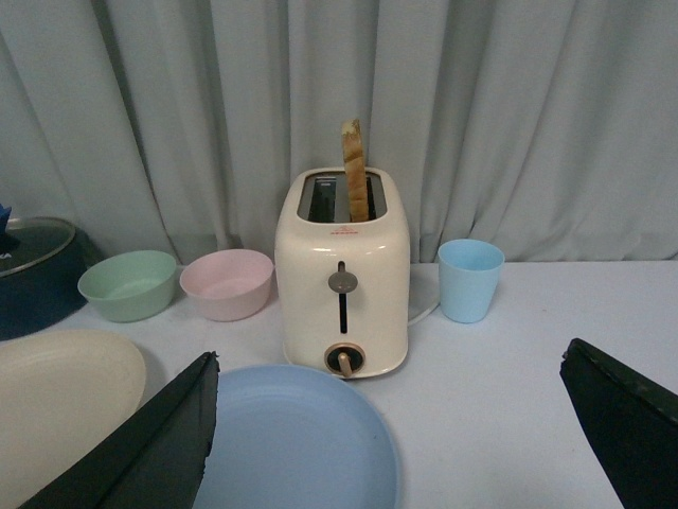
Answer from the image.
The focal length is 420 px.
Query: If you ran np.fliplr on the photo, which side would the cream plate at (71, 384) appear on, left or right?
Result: Right.
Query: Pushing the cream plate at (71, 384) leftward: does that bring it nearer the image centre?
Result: No.
